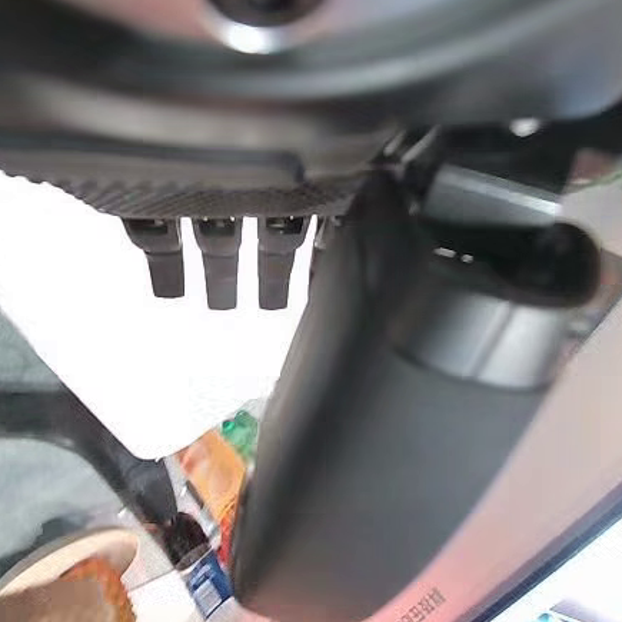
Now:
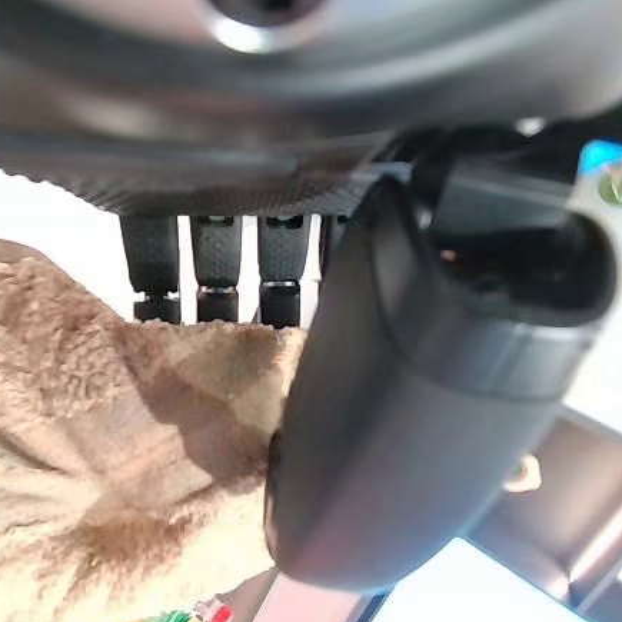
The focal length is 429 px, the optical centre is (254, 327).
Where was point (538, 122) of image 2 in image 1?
on the gripper
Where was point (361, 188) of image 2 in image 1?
on the gripper
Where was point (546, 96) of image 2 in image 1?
on the gripper
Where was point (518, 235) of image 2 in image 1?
on the gripper
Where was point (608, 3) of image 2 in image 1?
on the gripper
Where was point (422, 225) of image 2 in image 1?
on the gripper
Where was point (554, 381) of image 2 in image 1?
on the gripper
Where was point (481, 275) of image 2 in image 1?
on the gripper
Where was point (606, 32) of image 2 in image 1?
on the gripper
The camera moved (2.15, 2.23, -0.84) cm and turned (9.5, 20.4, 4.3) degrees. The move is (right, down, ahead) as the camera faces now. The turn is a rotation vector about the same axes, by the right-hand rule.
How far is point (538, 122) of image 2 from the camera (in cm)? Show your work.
Same point in image 1: it moves with the camera, so can't triangulate
Depth ≈ 5.0 cm
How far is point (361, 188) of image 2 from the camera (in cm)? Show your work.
Same point in image 1: it moves with the camera, so can't triangulate
Depth ≈ 6.7 cm
